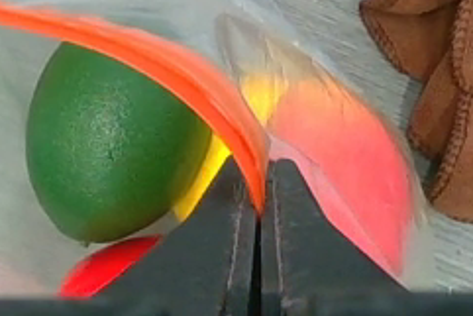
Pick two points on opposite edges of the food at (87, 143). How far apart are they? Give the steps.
Physical size ≈ 6.3 cm
Edge pixels: (30, 109), (177, 199)
Size in pixels = √((177 - 30)² + (199 - 109)²) = 172 px
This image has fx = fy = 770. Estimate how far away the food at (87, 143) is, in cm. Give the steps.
Depth = focal length × physical size / size in pixels = 770 × 6.3 / 172 = 28.2 cm
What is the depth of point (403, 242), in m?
0.350
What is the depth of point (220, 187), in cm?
12.6
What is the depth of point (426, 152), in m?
0.354
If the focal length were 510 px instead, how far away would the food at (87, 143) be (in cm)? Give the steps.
Depth = focal length × physical size / size in pixels = 510 × 6.3 / 172 = 18.7 cm
